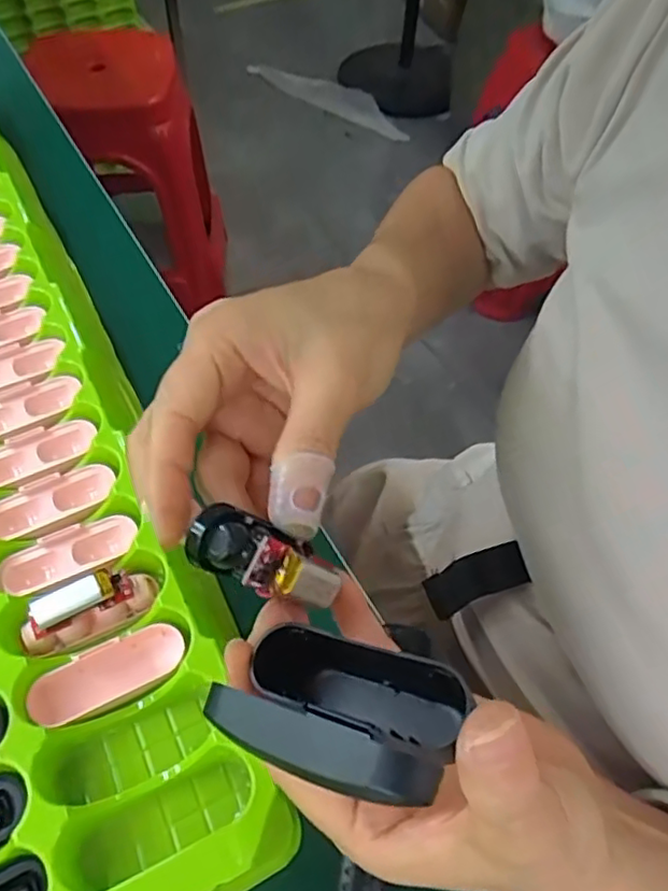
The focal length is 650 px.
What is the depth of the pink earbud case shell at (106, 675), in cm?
27.4
